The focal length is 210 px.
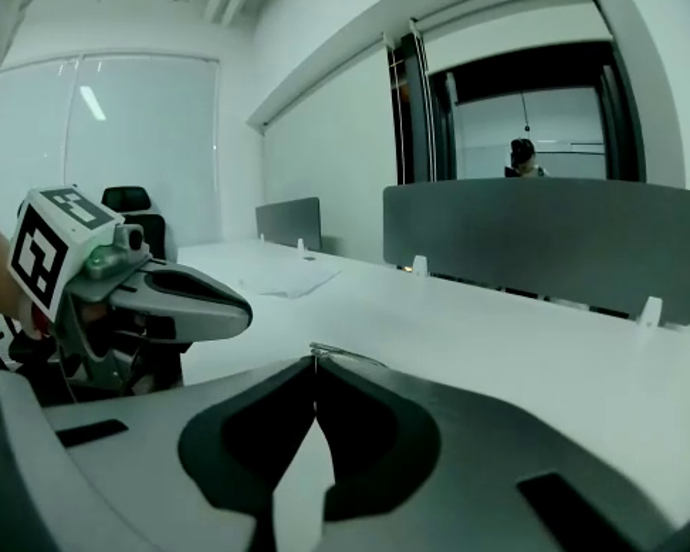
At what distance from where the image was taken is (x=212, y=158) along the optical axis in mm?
1355

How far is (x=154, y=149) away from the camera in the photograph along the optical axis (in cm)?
104.1

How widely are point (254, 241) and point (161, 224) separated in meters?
0.718

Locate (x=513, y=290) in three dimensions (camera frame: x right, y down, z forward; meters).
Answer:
(0.417, 0.044, 0.473)

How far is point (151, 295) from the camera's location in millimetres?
113

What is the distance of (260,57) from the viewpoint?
3.653 feet

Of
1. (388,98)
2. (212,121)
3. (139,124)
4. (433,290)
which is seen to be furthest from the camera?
(212,121)

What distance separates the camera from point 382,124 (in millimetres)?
794

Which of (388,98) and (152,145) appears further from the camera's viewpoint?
(152,145)

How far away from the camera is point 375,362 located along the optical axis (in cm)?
27.6

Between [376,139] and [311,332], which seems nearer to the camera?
[311,332]

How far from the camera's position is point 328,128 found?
39.77 inches

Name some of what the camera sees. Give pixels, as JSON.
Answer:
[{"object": "glasses", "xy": [345, 352]}]

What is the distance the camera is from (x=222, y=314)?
0.449 feet

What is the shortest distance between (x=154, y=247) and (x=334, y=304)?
1.485 m

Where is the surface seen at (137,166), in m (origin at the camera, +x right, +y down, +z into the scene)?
(-1.501, -0.768, 0.995)

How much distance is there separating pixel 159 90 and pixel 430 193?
205.5 cm

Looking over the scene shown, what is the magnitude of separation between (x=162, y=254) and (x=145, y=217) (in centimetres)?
29.5
